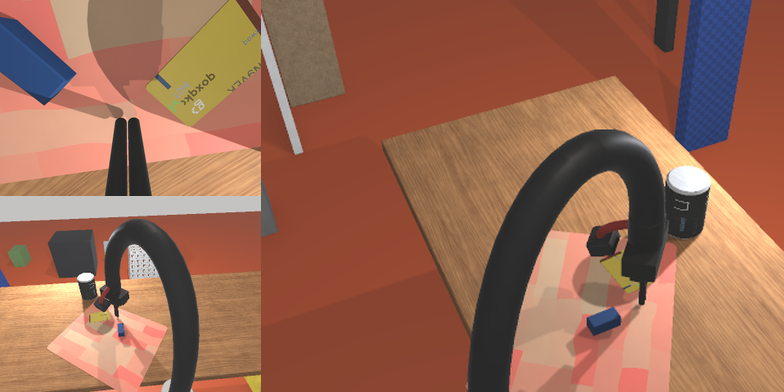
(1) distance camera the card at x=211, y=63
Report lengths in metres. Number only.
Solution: 0.113
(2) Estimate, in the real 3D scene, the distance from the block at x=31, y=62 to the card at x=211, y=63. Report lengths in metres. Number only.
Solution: 0.117
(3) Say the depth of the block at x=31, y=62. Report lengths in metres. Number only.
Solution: 0.087
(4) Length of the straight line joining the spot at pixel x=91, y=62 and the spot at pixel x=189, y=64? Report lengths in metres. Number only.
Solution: 0.071
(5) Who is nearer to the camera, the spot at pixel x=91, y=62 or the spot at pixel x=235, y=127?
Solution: spot at pixel x=91, y=62
